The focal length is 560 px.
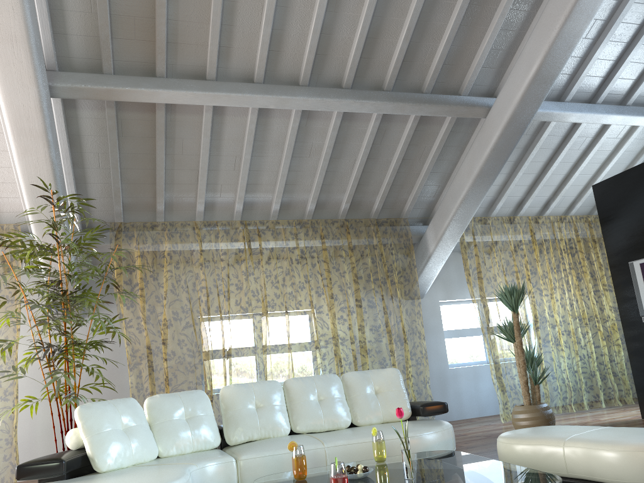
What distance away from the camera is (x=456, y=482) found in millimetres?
2437

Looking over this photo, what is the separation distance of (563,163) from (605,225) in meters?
1.09

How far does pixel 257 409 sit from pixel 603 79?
5038 millimetres

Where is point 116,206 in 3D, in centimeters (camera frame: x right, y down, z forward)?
(-216, -37, 586)

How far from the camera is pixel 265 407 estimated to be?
4047 millimetres

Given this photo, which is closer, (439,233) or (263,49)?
(263,49)

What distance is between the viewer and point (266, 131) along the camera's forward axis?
560cm

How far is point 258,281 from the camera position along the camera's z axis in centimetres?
1195

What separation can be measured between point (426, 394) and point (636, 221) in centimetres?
696

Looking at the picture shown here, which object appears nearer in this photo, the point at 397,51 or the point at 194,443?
the point at 194,443

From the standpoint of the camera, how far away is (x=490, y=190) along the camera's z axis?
7136 millimetres

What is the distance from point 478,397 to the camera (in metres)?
7.61

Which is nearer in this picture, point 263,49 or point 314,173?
point 263,49

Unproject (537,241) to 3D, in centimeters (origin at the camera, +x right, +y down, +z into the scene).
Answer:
(545, -1, 1411)

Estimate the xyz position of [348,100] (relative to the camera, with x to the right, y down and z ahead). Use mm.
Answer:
(244, -1318, 5205)

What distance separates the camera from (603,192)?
6321 mm

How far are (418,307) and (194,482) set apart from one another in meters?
9.28

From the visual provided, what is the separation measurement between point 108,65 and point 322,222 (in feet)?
26.5

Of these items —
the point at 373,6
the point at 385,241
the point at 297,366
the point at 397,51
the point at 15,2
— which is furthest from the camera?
the point at 385,241

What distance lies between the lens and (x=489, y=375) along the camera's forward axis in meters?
7.74

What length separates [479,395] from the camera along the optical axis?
7.63 m

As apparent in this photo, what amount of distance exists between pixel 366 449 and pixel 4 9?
3.73 m

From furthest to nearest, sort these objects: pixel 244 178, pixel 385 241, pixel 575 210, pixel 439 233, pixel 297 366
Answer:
pixel 385 241 → pixel 297 366 → pixel 575 210 → pixel 439 233 → pixel 244 178
